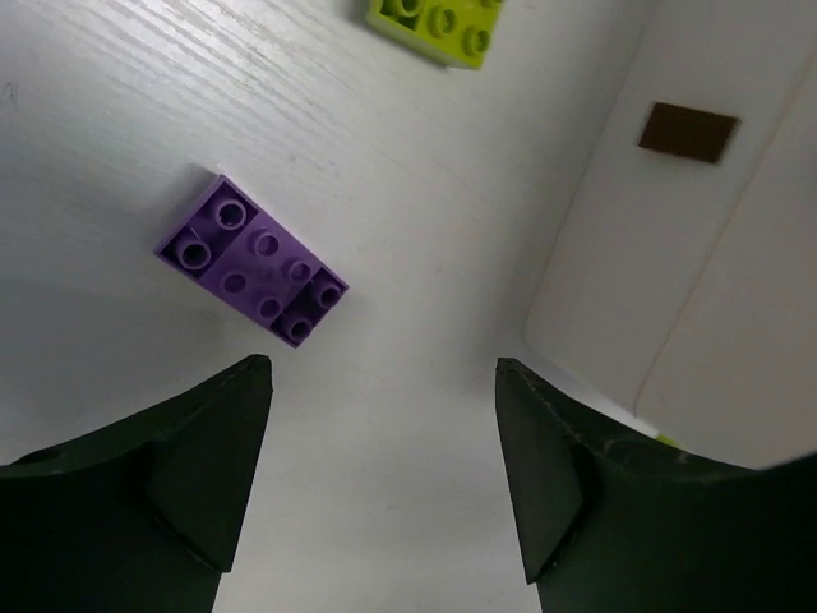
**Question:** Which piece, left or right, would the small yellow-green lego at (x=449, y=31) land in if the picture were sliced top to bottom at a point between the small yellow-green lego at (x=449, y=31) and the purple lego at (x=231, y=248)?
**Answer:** right

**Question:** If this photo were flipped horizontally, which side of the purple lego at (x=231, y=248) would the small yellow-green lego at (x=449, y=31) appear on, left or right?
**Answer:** left

